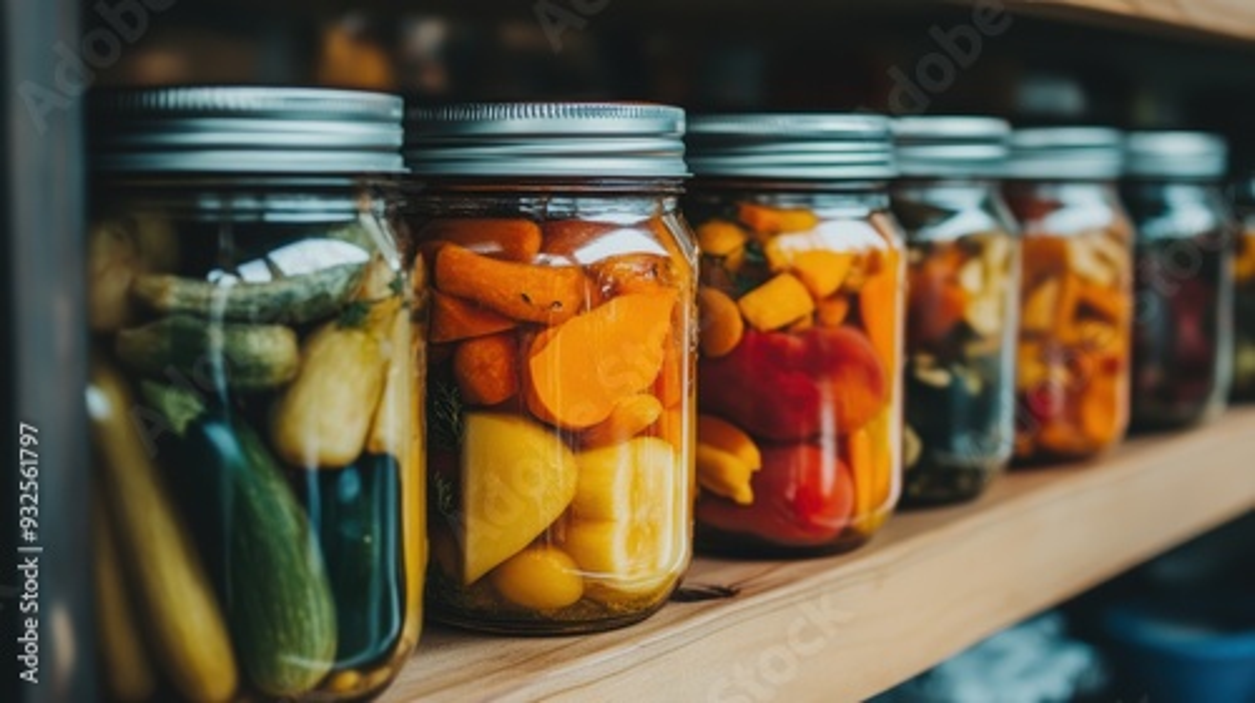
Is the yellow pepper piece seen at 538,578 out past 30cm from the camera?
Answer: yes
How far off is the sliced carrot seen at 513,284 from whoever took this picture, in centimeters? No need to be exact.
Answer: The sliced carrot seen at 513,284 sits about 73cm away.
What is the depth value of the red bell pepper piece seen at 796,382, in centimeters? No need to be exact.
Answer: Maybe 83cm.
Find the distance between the screw-on jar lid seen at 247,131 and the camera. Use centimeters. No need to be exact.
Answer: Approximately 64cm.
Estimate the distance that separates the glass jar seen at 553,360 and the red bell pepper piece seen at 796,382. Use centimeters. No need to be exact.
Answer: I get 13cm.
Say which is more distant from the camera: the surface at 794,355 or the surface at 204,109.
Answer: That's the surface at 794,355.
Need the camera-distance difference: the surface at 1145,146 minus the glass jar seen at 553,360. Use centimeters. No need to be exact.
Answer: Close to 38cm.
